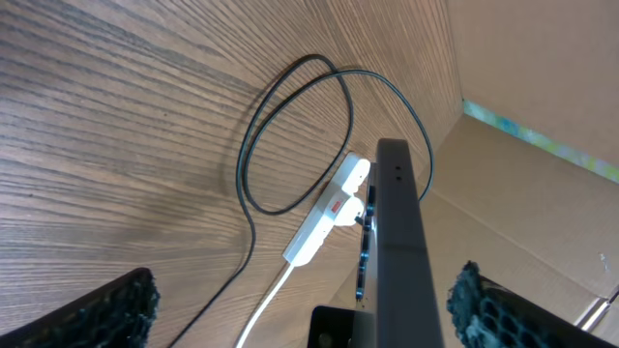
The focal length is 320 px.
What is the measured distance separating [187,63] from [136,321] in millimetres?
203

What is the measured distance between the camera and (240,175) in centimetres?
33.8

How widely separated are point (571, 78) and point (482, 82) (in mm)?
175

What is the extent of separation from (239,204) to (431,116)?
1.567 feet

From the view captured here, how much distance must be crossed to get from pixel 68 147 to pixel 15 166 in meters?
0.03

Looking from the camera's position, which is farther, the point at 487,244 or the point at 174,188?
the point at 487,244

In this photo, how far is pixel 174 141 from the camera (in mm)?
266

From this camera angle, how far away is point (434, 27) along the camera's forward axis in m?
0.47

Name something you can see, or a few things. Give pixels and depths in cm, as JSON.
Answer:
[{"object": "cardboard wall", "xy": [542, 87], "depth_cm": 51.6}, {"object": "socket", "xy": [327, 213], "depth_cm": 47.6}]

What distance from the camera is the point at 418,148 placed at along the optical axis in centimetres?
71.3

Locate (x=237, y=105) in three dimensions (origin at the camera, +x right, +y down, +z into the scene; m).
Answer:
(-0.068, -0.064, 0.292)

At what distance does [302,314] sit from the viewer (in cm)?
76.3

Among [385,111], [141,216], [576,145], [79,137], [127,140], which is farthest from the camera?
[576,145]

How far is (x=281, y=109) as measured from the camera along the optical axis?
333 mm

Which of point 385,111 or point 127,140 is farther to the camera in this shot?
point 385,111

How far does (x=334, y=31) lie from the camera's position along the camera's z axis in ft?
1.08

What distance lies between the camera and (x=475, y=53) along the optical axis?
54.2cm

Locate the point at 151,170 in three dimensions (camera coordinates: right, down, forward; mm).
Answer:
(-135, -3, 265)
